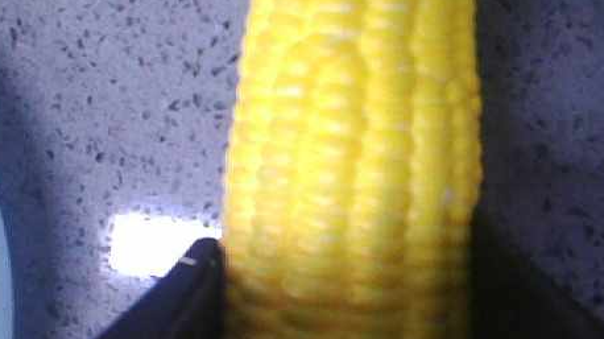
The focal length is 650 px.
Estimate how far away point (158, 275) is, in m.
0.150
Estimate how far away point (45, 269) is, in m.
0.156
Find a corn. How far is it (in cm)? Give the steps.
Position in the image: (360, 135)
Endpoints: (233, 119), (478, 121)
Span in pixels = sqrt((478 - 233)^2 + (121 - 119)^2) = 245 px
Real span ≈ 4.1 cm
Distance from the camera = focal length * real span / span in pixels = 650 * 4.1 / 245 = 10.9 cm
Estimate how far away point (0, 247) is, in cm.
15.2
